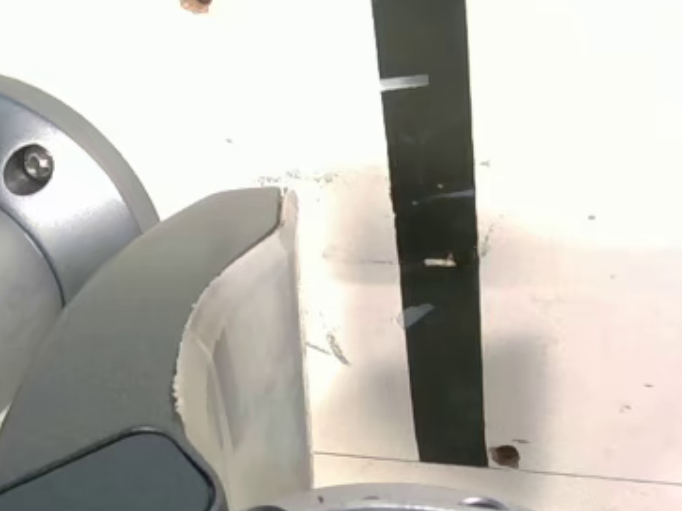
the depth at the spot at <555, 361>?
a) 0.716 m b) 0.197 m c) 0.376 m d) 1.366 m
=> b
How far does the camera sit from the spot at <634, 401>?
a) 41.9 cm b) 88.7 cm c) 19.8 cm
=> c
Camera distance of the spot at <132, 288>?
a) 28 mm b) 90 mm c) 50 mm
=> b
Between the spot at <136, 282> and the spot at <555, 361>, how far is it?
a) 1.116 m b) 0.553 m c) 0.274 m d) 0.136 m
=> d
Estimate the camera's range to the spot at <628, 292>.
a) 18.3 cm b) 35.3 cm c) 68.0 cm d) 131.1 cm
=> a
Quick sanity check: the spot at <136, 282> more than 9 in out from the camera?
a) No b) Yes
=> a
